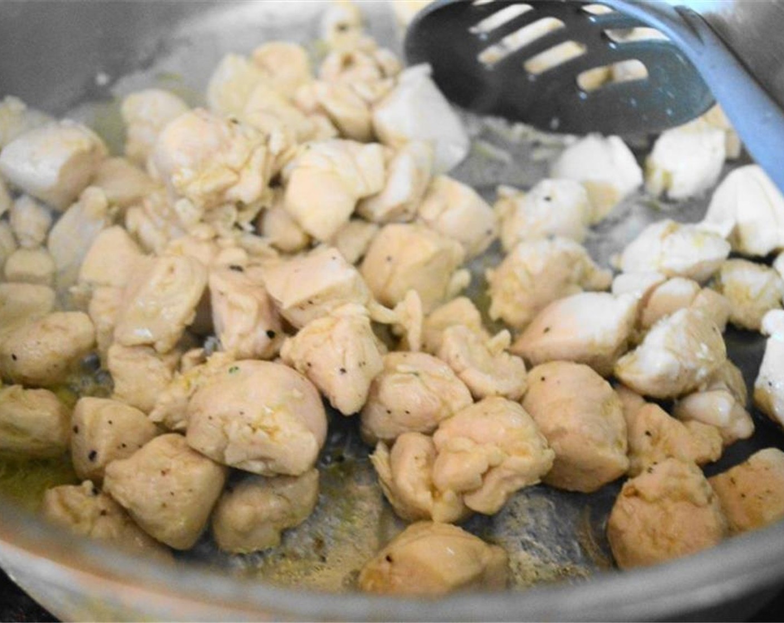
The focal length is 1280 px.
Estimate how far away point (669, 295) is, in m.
0.355
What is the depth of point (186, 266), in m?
0.338
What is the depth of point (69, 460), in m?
0.324
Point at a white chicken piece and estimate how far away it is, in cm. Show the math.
Location: (434, 563)
Endpoints: (362, 567), (506, 558)
Apparent size = √((506 - 362)² + (567 - 558)²) = 144 px
Physical size ≈ 3.2 cm
Distance = focal length · physical size / apparent size = 1280 · 3.2 / 144 = 28.4 cm
